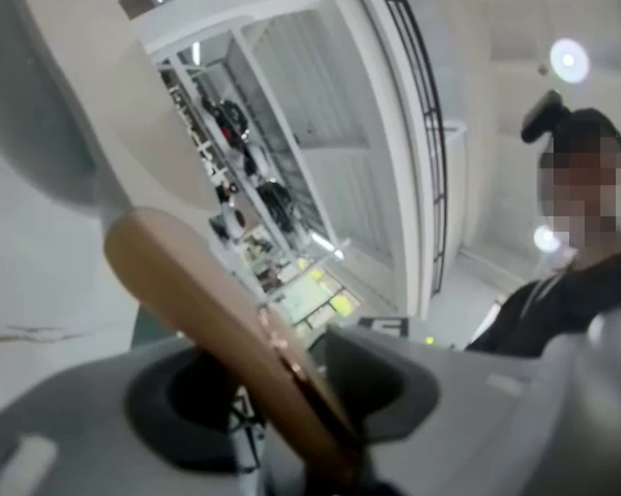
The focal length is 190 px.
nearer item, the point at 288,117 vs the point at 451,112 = The point at 288,117.
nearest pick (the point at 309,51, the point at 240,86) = The point at 240,86.
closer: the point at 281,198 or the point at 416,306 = The point at 281,198.
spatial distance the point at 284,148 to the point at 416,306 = 3.41 meters.
